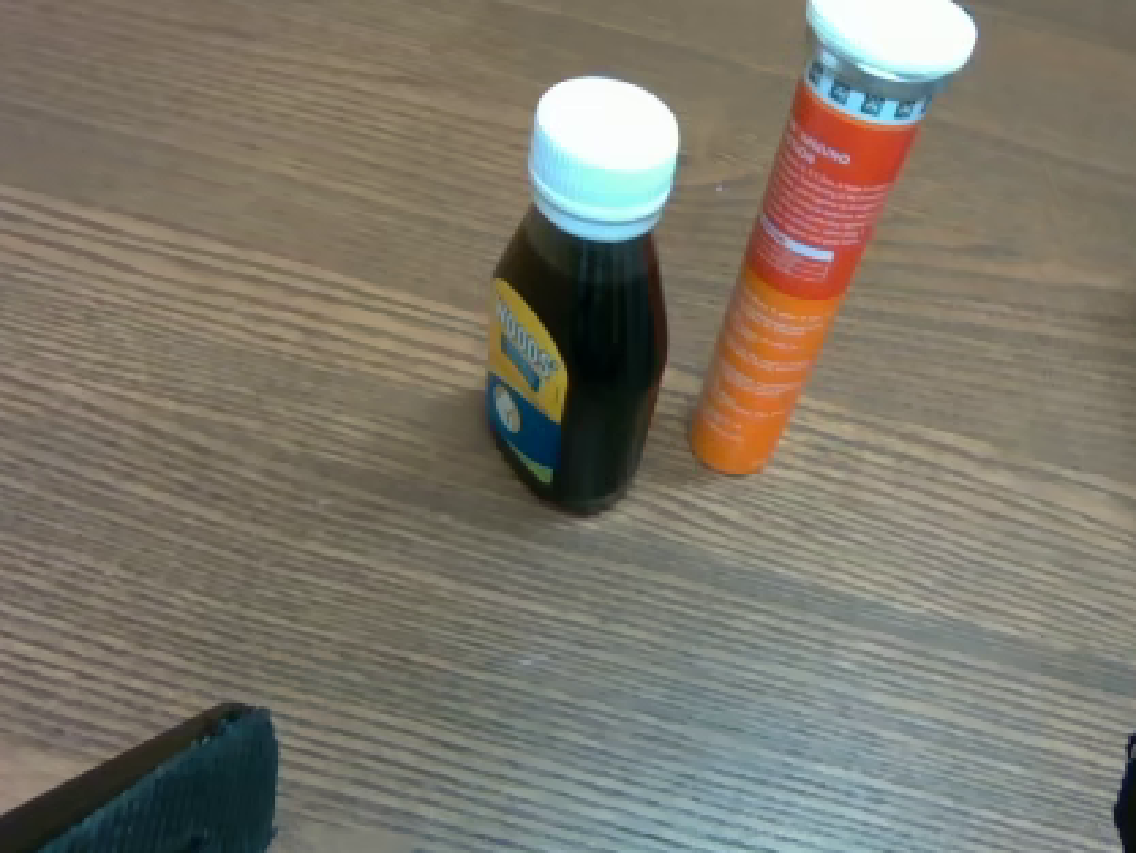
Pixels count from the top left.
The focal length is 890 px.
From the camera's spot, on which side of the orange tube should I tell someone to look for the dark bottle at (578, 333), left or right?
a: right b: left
b
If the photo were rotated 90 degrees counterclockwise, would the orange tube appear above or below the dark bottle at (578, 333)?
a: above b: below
a
